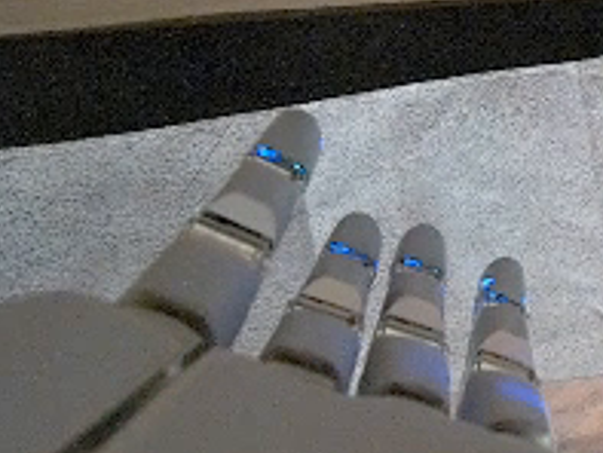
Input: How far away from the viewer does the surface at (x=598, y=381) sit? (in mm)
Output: The camera is 496 mm from the surface at (x=598, y=381).
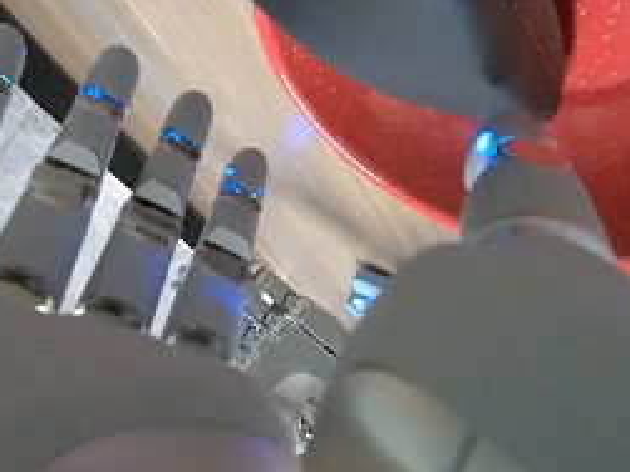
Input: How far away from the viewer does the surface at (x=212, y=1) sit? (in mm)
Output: The camera is 328 mm from the surface at (x=212, y=1).
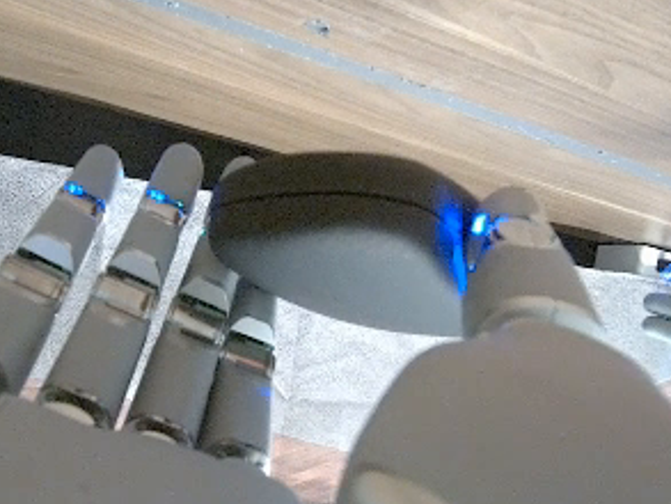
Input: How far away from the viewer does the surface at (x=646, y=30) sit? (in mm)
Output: The camera is 281 mm from the surface at (x=646, y=30).
